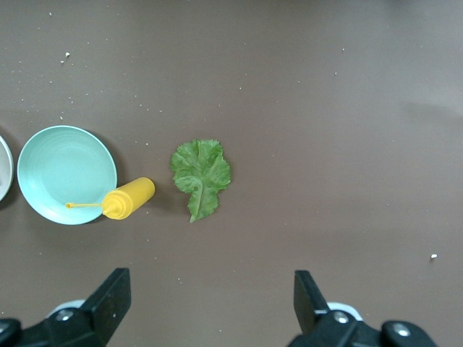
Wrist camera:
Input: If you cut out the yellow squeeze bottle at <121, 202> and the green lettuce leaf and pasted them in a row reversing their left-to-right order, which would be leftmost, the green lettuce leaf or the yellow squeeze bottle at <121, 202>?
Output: the green lettuce leaf
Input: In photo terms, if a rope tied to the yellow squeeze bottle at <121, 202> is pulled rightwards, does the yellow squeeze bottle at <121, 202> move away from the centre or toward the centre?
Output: toward the centre
